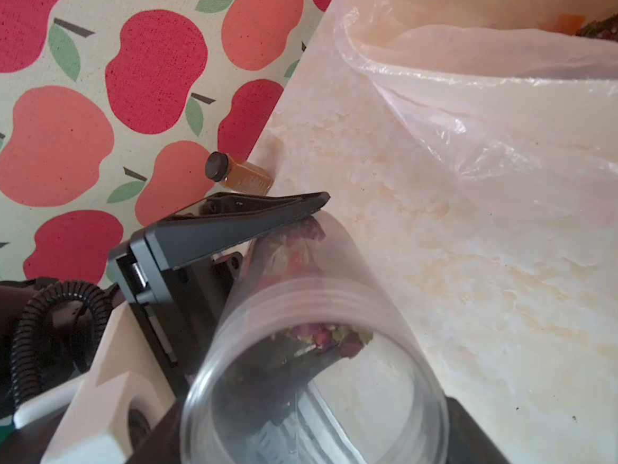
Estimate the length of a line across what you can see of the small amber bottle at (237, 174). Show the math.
True size ~ 11.3 cm
Edge pixels: (206, 163), (269, 187)
Size in the image = sqrt((269 - 206)**2 + (187 - 163)**2) = 67 px
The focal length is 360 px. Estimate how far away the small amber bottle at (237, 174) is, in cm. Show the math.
Depth = focal length * true size / size in the image = 360 * 11.3 / 67 = 60.7 cm
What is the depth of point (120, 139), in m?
0.59
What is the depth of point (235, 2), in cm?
58.4
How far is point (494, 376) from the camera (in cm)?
34.9
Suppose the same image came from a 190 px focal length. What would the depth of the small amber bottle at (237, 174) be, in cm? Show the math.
Depth = focal length * true size / size in the image = 190 * 11.3 / 67 = 32.0 cm
